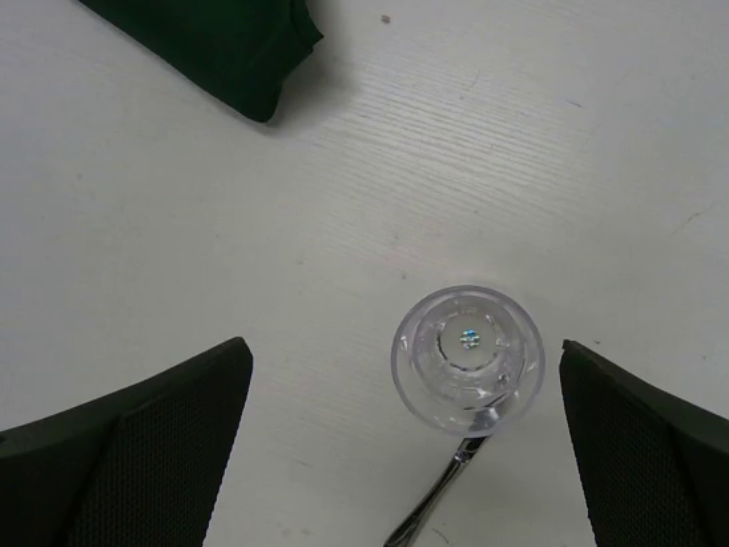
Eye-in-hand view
How far away is the green cloth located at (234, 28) from the hand's fingertips?
Answer:
about 31.1 cm
